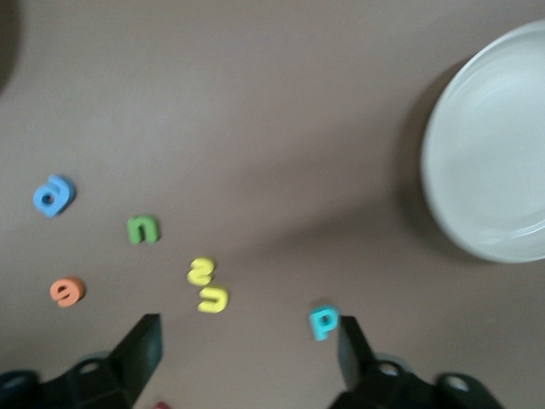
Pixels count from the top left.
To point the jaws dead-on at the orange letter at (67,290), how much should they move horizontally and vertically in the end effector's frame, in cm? left by 17.8 centimeters / down by 3.4 centimeters
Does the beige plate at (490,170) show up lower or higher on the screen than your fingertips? higher
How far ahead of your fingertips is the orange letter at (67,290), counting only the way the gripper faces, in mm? approximately 135 millimeters
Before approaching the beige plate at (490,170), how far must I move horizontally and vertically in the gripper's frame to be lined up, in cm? right by 20.8 centimeters / up by 7.6 centimeters
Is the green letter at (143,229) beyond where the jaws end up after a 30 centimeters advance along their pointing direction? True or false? false
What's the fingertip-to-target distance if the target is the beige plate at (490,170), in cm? approximately 26.2 centimeters
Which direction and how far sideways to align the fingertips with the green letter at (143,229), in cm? left by 10.6 centimeters
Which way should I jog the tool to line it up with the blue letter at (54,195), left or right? left
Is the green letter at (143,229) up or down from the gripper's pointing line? up
